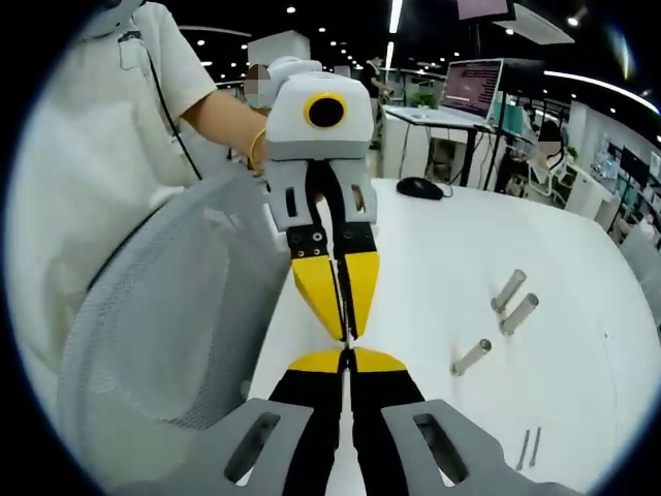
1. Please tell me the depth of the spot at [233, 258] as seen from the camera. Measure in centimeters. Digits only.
25.6
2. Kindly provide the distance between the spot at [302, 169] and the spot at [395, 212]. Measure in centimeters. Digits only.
30.1
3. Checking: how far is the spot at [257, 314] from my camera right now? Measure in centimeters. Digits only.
27.0
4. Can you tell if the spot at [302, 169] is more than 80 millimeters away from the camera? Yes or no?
yes
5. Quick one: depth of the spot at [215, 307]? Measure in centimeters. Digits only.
22.4
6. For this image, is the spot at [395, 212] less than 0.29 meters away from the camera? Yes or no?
no
